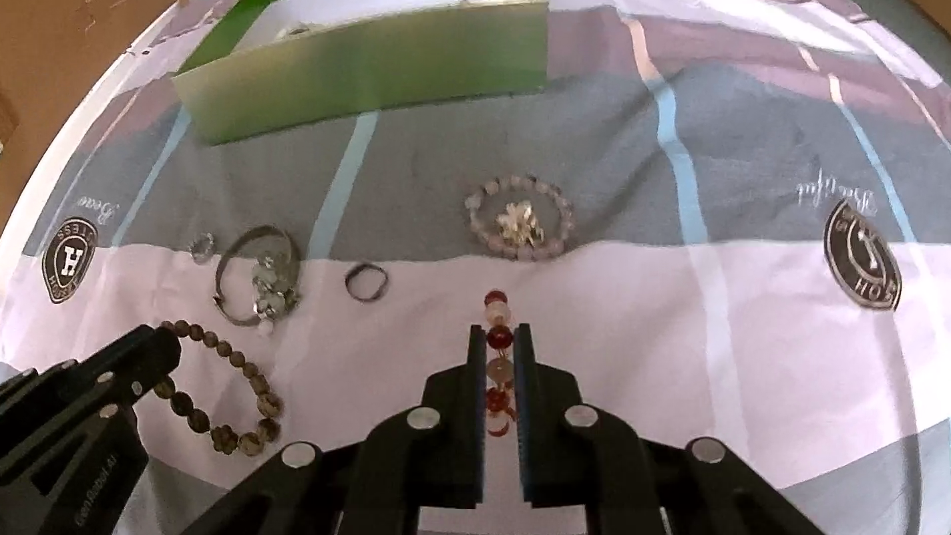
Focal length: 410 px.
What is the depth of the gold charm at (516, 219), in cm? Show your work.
Physical span ≈ 2.3 cm
Opposite edges: (511, 203), (526, 244)
Apparent span = sqrt((526 - 511)^2 + (244 - 203)^2) = 44 px
Depth = focal length * physical span / apparent span = 410 * 2.3 / 44 = 21.4 cm
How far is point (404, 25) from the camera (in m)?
0.22
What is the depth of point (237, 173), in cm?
24.7
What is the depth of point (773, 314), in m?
0.17
